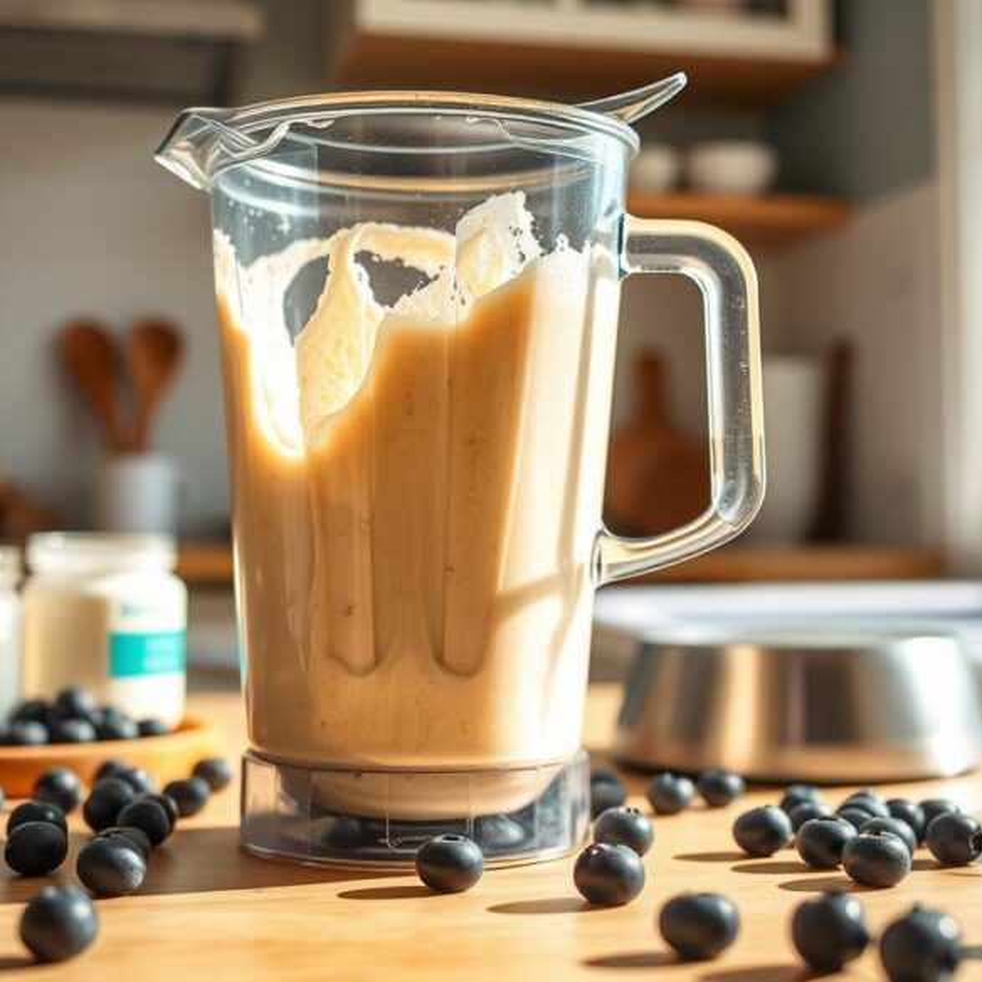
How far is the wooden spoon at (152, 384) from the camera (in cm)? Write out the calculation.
Edge pixels: (149, 316), (148, 450)
Actual size across the line of sight ≈ 25.3 cm
Size in pixels = √((149 − 148)² + (450 − 316)²) = 134 px
Focal length ≈ 1480 px
Depth = focal length × actual size / size in pixels = 1480 × 25.3 / 134 = 279.4 cm
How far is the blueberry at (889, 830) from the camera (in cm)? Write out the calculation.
Edge pixels: (861, 825), (917, 848)
Actual size across the line of sight ≈ 2.4 cm
Size in pixels = √((917 − 861)² + (848 − 825)²) = 61 px
Depth = focal length × actual size / size in pixels = 1480 × 2.4 / 61 = 58.2 cm
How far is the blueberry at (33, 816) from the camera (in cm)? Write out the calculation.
Edge pixels: (6, 822), (66, 818)
Actual size across the line of sight ≈ 2.5 cm
Size in pixels = √((66 − 6)² + (822 − 818)²) = 60 px
Depth = focal length × actual size / size in pixels = 1480 × 2.5 / 60 = 61.7 cm
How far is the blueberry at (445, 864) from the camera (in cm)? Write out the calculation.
Edge pixels: (414, 864), (485, 864)
Actual size across the line of sight ≈ 2.6 cm
Size in pixels = 485 − 414 = 71 px
Depth = focal length × actual size / size in pixels = 1480 × 2.6 / 71 = 54.2 cm
